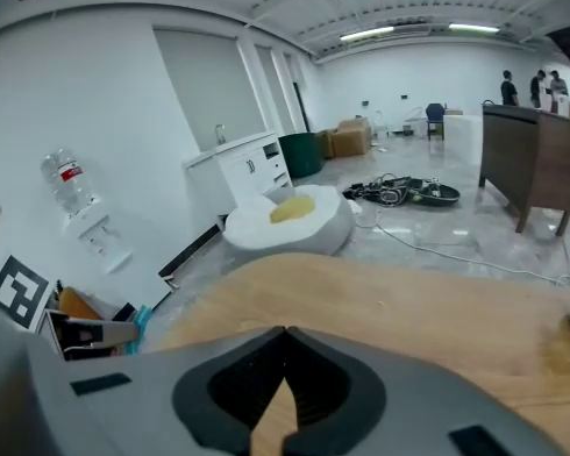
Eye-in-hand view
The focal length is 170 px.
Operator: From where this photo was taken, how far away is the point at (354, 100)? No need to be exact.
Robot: 4329 millimetres
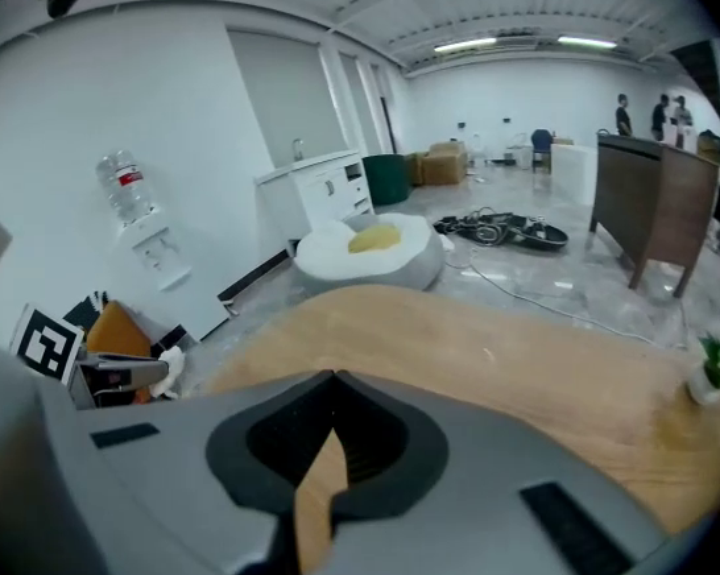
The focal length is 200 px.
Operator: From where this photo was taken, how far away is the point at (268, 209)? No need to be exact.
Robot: 1581 millimetres
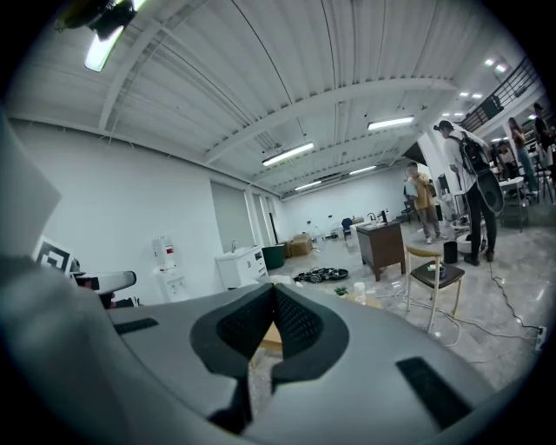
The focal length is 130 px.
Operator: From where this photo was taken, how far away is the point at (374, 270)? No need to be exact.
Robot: 1490 millimetres
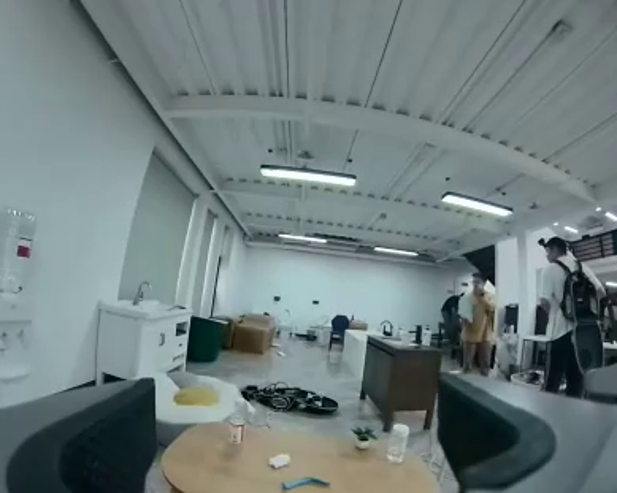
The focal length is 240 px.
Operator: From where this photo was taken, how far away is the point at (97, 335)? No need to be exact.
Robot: 1556 millimetres
